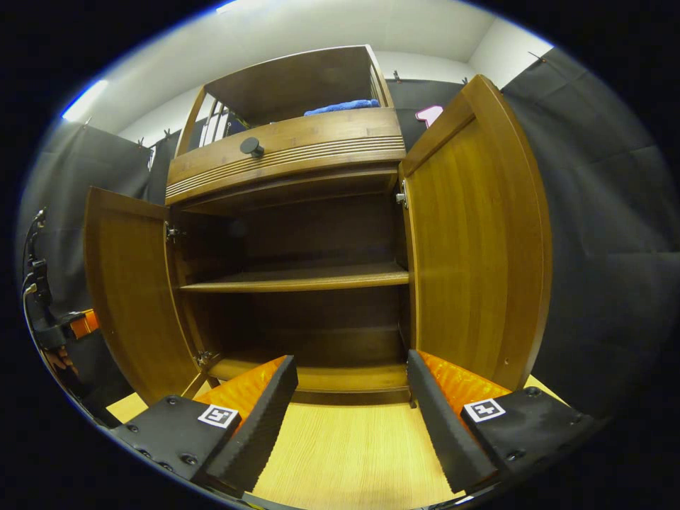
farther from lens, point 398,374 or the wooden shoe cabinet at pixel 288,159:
point 398,374
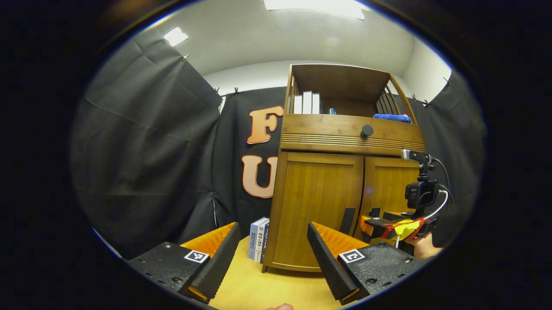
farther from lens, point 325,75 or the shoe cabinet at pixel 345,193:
point 325,75
